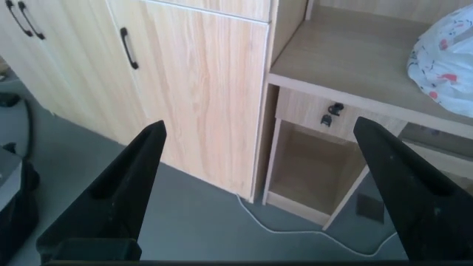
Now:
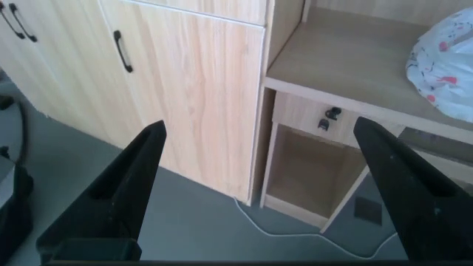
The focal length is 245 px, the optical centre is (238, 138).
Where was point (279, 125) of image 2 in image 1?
[282, 121]
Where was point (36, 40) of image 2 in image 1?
[44, 37]
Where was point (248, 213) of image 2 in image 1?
[251, 211]
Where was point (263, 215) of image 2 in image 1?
[266, 212]
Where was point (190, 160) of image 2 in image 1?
[193, 157]
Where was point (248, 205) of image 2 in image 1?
[251, 202]
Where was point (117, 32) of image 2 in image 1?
[124, 29]
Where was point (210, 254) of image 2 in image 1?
[213, 250]
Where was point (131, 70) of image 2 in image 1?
[136, 67]
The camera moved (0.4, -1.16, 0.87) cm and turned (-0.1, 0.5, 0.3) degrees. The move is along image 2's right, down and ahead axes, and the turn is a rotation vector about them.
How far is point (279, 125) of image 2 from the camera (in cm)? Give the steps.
In image 1: (282, 121)
Lens distortion: small
Corrected for the turn = (282, 121) rotated by (0.1, -0.5, -0.3) degrees = (280, 120)
Shift in y = 120 - 125 = -5 px, too small to triangulate
Estimated depth ≈ 66.2 cm
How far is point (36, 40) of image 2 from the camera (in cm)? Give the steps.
In image 1: (44, 37)
Lens distortion: small
Corrected for the turn = (44, 37) rotated by (0.1, -0.5, -0.3) degrees = (40, 37)
Shift in x = 40 - 36 = 4 px, too small to triangulate
Estimated depth ≈ 78.4 cm
